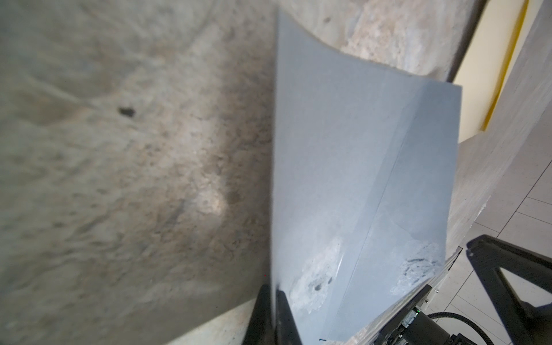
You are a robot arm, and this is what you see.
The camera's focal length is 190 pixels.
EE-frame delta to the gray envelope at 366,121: Right 0.045 m / up 0.073 m / forward 0.024 m.
